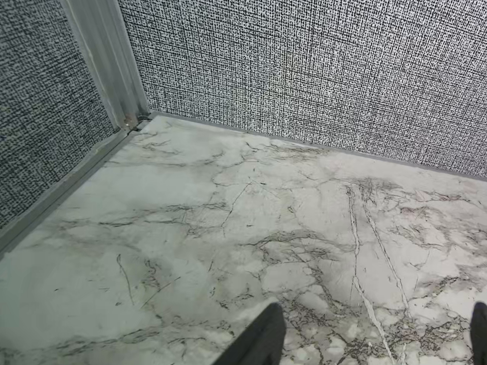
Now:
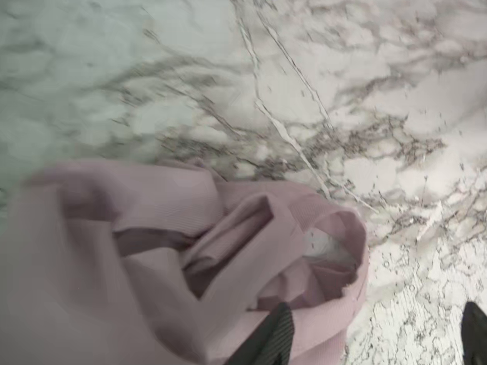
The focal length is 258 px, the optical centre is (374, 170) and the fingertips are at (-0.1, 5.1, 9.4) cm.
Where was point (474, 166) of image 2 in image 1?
out of view
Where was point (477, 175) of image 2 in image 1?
out of view
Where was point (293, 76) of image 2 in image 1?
[383, 262]
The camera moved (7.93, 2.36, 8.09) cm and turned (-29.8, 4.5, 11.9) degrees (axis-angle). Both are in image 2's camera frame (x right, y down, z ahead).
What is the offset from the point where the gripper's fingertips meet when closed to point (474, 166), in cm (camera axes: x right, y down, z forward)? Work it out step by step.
Same point in image 1: out of view, so can't triangulate
Depth ≈ 30.0 cm
Right of the camera = (x - centre x) * depth / focal length = (474 - 374) * 30.0 / 258 = 11.6 cm
Down from the camera = (y - centre y) * depth / focal length = (166 - 170) * 30.0 / 258 = -0.5 cm
From the fingertips = (right, down, depth) - fingertips = (11.6, -0.5, 30.0) - (-0.1, 5.1, 9.4) = (11.7, -5.6, 20.6) cm
Would closing now pinch that exact spot? no
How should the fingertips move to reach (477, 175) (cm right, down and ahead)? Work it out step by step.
Same point in image 1: out of view, so can't triangulate
Depth ≈ 29.7 cm
Right of the camera = (x - centre x) * depth / focal length = (477 - 374) * 29.7 / 258 = 11.9 cm
Down from the camera = (y - centre y) * depth / focal length = (175 - 170) * 29.7 / 258 = 0.6 cm
From the fingertips = (right, down, depth) - fingertips = (11.9, 0.6, 29.7) - (-0.1, 5.1, 9.4) = (12.0, -4.5, 20.3) cm
Would closing now pinch that exact spot? no
